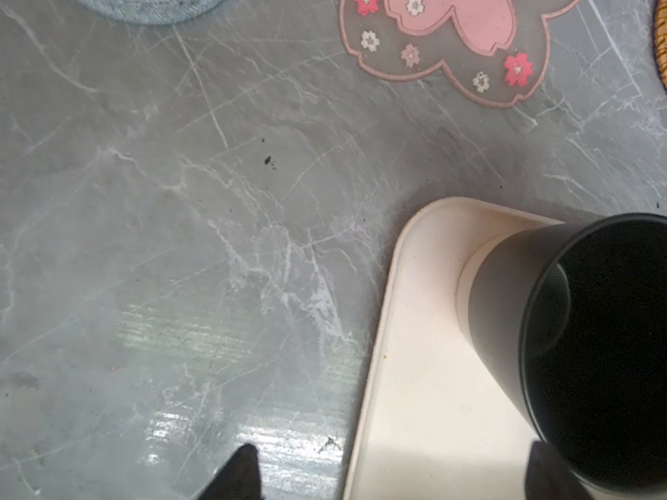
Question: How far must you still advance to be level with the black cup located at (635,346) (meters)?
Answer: 0.099 m.

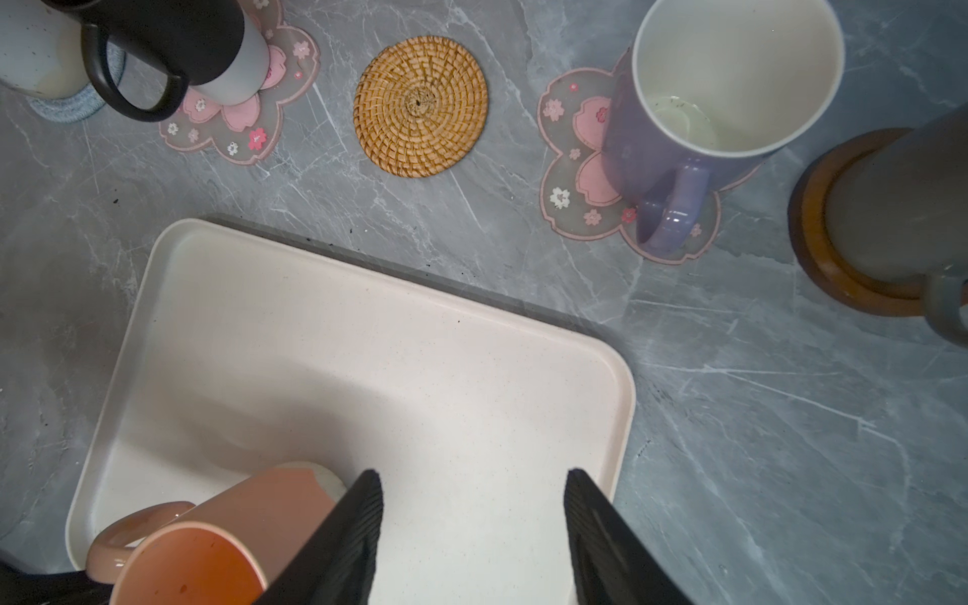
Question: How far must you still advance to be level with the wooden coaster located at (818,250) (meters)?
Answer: 0.134 m.

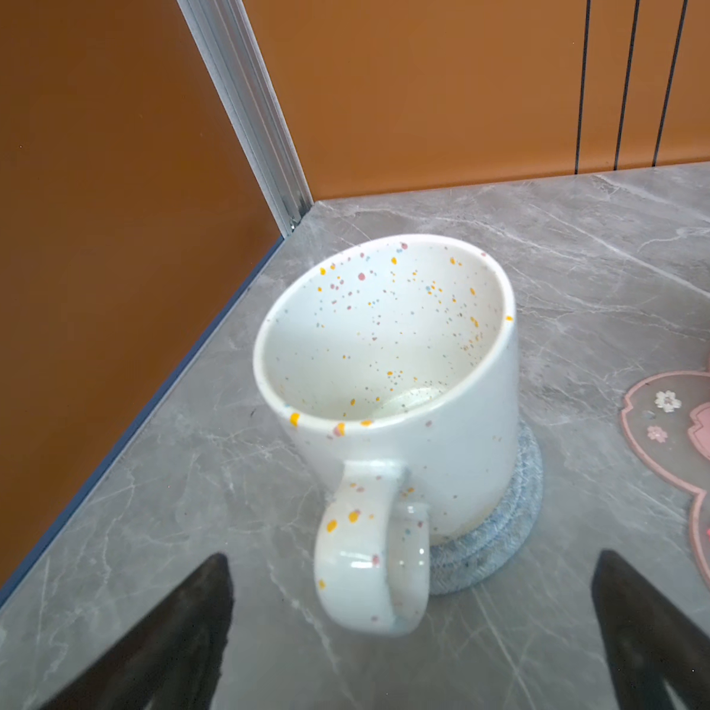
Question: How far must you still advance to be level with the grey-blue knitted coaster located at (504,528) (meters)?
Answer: 0.059 m.

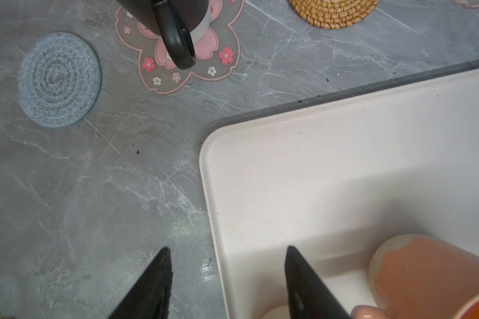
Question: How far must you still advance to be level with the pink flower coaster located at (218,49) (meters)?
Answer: 0.198 m.

